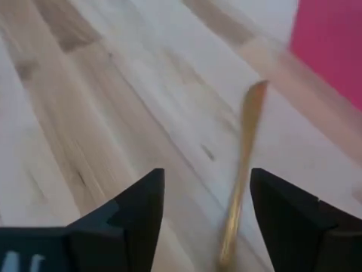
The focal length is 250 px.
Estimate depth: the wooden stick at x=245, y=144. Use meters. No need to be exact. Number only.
0.18
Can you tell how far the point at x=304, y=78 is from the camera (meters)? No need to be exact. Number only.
0.21
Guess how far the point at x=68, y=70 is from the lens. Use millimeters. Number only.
217
